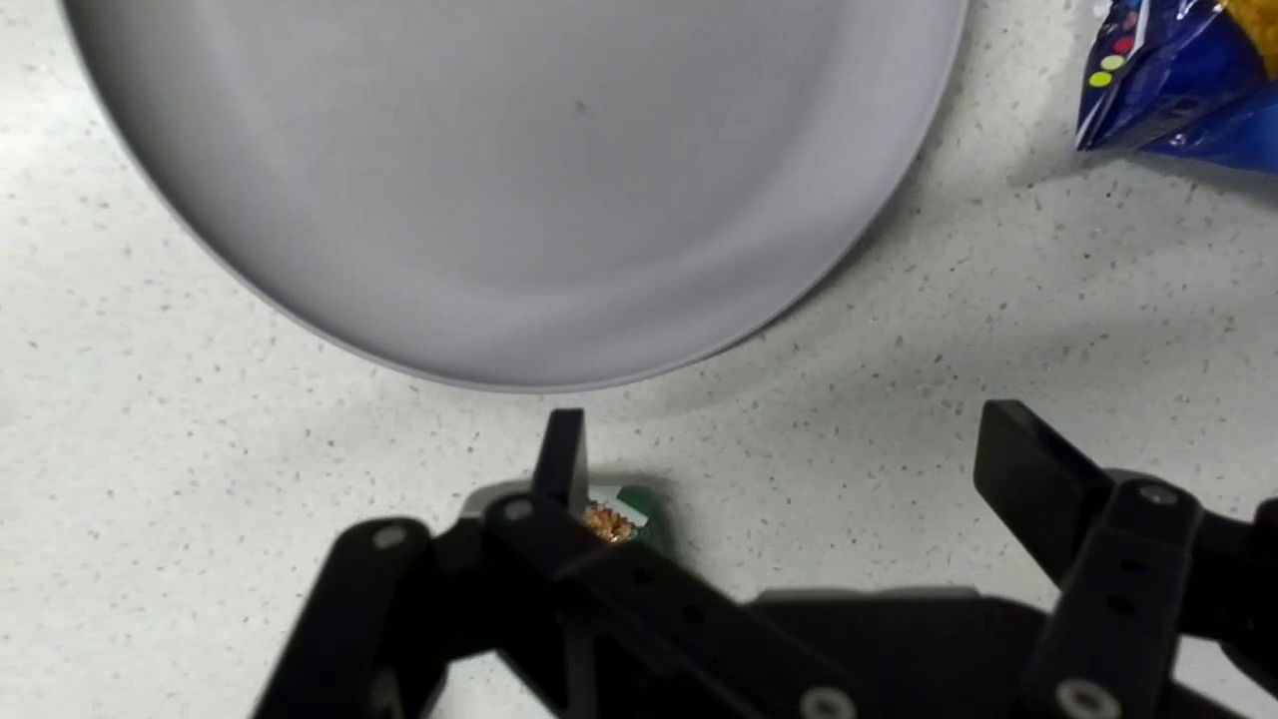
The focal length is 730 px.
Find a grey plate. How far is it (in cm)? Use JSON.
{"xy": [539, 188], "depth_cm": 24.1}
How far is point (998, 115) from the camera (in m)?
0.238
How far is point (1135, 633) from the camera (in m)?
0.077
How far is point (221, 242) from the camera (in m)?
0.235
